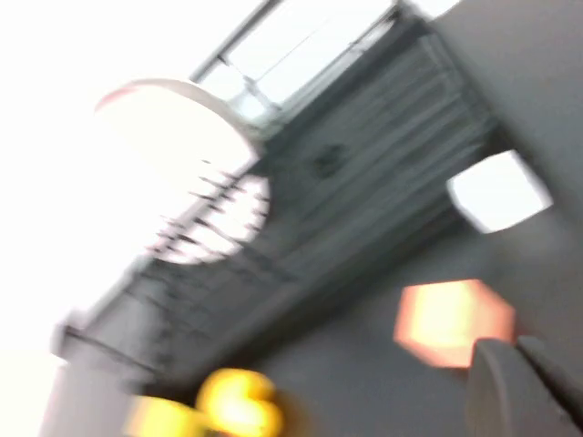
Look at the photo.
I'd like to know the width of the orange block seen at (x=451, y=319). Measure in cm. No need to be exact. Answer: 5 centimetres.
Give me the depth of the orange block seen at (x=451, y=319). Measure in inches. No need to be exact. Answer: 12 inches.
